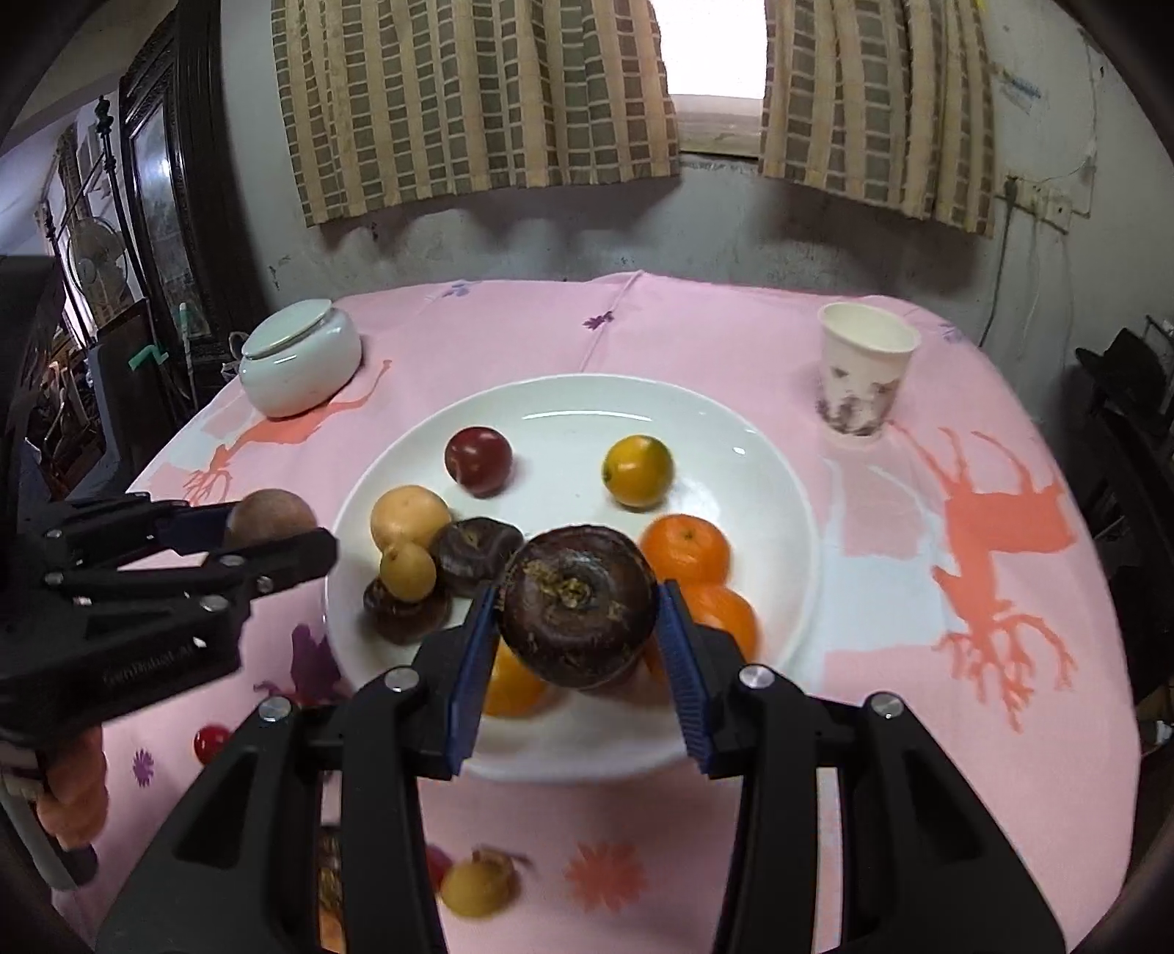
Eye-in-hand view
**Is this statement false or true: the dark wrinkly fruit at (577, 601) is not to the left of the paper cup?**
false

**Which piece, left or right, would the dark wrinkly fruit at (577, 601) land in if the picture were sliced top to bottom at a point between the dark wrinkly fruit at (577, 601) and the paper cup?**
left

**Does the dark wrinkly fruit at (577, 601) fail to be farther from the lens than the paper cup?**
yes

